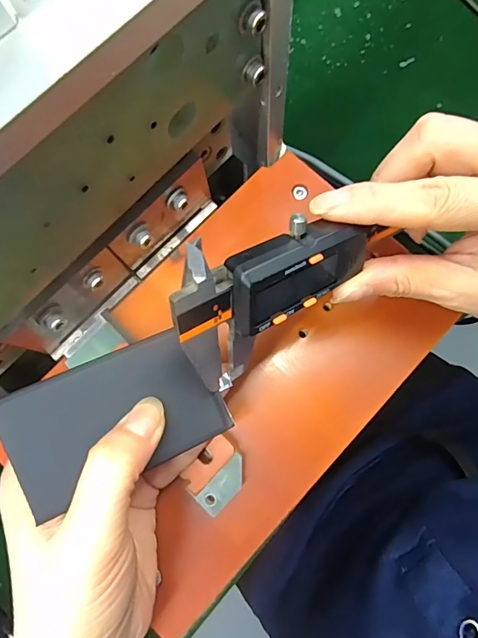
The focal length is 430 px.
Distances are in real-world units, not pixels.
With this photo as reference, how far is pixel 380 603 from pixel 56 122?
0.27 metres

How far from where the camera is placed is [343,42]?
0.40 metres

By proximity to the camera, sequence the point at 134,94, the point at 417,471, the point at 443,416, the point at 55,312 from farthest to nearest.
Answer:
1. the point at 443,416
2. the point at 417,471
3. the point at 55,312
4. the point at 134,94

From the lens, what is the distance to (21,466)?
0.16 metres

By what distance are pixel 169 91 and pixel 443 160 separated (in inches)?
4.08

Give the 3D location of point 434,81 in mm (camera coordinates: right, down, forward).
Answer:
(178, -216, 382)

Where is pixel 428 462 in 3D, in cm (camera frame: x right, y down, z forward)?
(16.8, 12.6, 37.2)

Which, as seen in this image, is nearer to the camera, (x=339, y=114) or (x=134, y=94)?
(x=134, y=94)

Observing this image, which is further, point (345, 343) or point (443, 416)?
point (443, 416)

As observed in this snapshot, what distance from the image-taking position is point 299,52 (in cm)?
39.5

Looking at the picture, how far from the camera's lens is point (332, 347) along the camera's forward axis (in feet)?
0.76

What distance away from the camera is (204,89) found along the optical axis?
0.554ft

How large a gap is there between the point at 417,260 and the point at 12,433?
0.559 feet

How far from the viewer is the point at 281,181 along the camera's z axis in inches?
9.78

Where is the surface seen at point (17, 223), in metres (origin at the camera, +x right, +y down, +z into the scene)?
(-0.072, -0.031, 0.145)

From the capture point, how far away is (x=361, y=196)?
15.2 centimetres

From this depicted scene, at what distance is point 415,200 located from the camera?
150 millimetres

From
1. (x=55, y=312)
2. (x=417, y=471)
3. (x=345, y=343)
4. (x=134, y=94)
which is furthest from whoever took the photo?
(x=417, y=471)

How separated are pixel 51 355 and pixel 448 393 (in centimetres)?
43.2

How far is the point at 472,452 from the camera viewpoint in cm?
37.2

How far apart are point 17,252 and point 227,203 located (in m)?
0.13

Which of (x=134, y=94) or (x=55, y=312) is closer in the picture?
(x=134, y=94)
